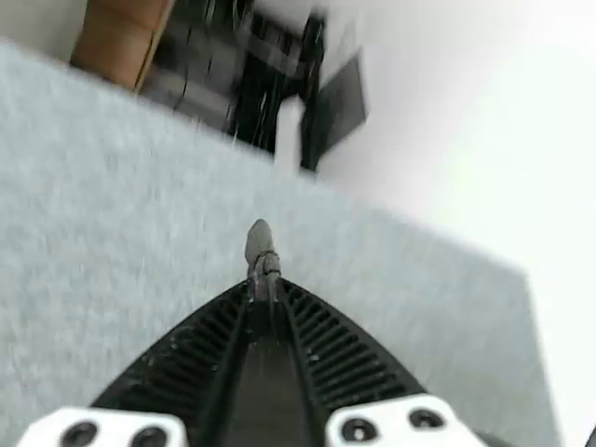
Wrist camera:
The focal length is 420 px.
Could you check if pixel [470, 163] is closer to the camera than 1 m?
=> Yep.
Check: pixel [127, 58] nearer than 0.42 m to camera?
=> Nope.
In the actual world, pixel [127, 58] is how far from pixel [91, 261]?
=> Around 0.726 m.
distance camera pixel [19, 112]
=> Around 0.403 m.
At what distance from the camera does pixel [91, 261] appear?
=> Around 0.372 m.
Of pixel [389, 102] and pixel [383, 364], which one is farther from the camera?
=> Pixel [389, 102].
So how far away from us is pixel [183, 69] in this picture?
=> Around 1.452 m.
